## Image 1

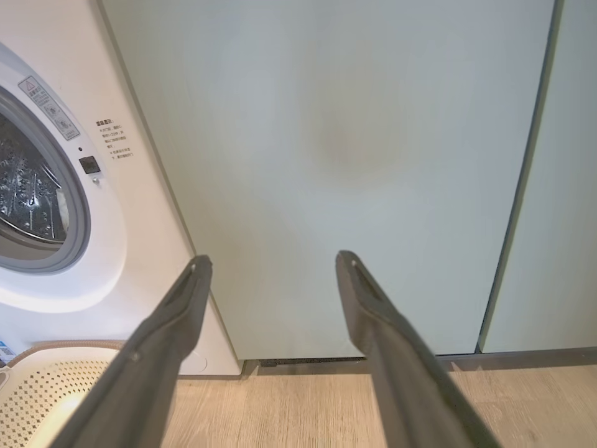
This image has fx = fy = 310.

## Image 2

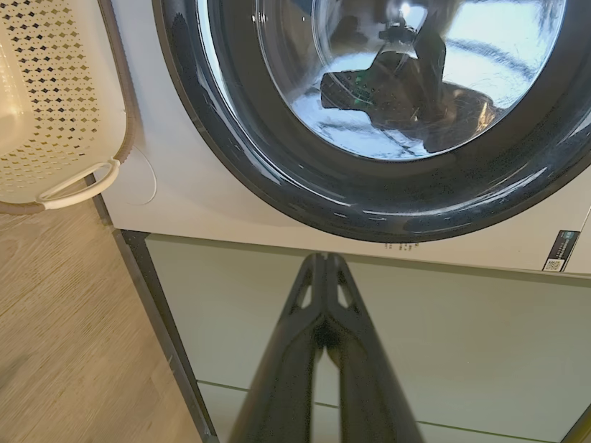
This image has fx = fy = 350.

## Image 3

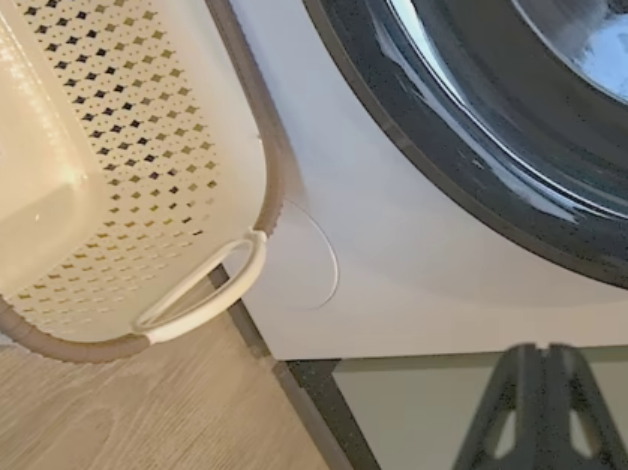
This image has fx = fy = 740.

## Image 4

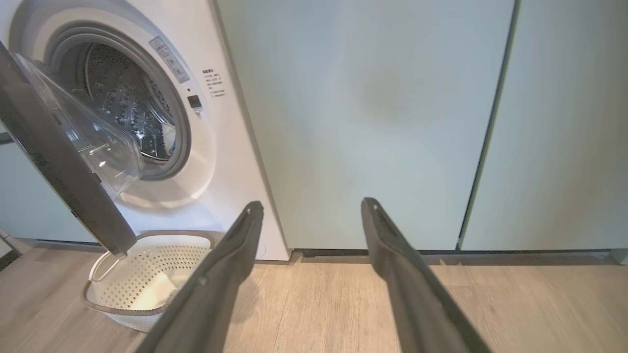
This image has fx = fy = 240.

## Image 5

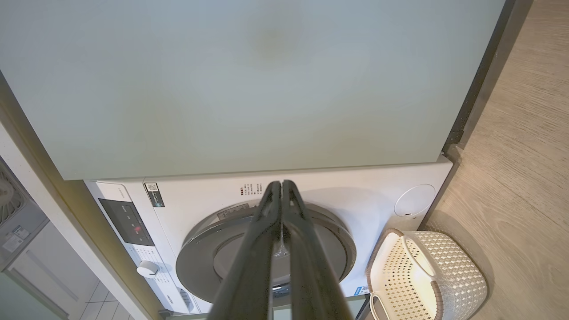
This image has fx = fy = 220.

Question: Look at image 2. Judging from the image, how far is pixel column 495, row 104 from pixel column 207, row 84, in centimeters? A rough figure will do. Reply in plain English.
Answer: Taking depth into account, pixel column 495, row 104 and pixel column 207, row 84 are 31 centimetres apart.

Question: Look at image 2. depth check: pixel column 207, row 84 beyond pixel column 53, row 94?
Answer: No

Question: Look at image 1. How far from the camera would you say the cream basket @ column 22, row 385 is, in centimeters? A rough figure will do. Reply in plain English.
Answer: The cream basket @ column 22, row 385 is at a depth of 53 centimetres.

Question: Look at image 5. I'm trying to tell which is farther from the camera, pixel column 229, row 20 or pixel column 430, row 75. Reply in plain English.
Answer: Of pixel column 229, row 20 and pixel column 430, row 75, the more distant from the viewpoint is pixel column 430, row 75.

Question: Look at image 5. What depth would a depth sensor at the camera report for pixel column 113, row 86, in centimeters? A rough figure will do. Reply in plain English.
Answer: The picture puts pixel column 113, row 86 at a depth of 31 centimetres.

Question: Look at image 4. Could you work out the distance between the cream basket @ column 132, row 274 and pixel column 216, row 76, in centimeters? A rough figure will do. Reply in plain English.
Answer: Measured point to point, the cream basket @ column 132, row 274 and pixel column 216, row 76 are 60 centimetres apart.

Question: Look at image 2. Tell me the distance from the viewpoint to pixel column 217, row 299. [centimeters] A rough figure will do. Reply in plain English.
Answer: The range from the camera to pixel column 217, row 299 is 63 centimetres.

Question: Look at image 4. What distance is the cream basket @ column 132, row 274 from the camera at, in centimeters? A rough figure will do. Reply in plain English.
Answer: The cream basket @ column 132, row 274 appears at a camera distance of 64 centimetres.

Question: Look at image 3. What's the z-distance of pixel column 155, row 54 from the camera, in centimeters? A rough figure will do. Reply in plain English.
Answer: The distance between the lens and pixel column 155, row 54 is 53 centimetres.

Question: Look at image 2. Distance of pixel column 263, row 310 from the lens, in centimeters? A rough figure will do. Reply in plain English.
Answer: The depth of pixel column 263, row 310 is 61 centimetres.

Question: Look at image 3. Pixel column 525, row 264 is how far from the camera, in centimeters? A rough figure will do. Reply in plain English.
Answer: Pixel column 525, row 264 is at a depth of 47 centimetres.

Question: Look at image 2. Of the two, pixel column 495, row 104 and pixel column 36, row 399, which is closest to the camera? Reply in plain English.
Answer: Of pixel column 495, row 104 and pixel column 36, row 399, the lower depth value goes to pixel column 495, row 104.

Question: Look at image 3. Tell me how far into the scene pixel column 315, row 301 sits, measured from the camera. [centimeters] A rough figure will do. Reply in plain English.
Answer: From where the picture was taken, pixel column 315, row 301 is about 60 centimetres away.

